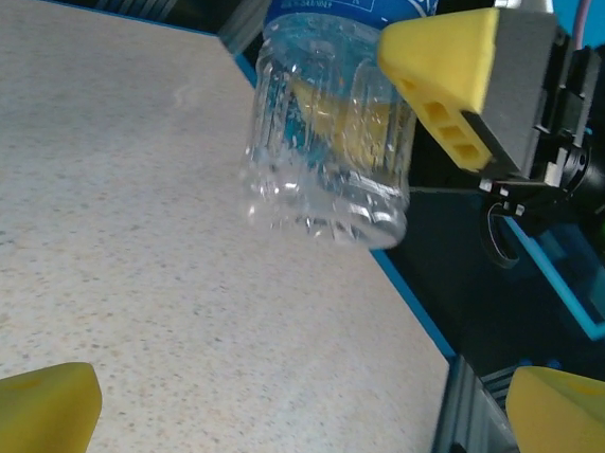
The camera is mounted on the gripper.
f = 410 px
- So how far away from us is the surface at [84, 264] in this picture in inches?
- About 12.7 inches.
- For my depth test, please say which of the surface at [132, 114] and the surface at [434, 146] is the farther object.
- The more distant is the surface at [132, 114].
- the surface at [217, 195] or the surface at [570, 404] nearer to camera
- Closer: the surface at [570, 404]
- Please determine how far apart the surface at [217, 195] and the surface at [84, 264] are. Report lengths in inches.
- Estimated: 7.7 inches.
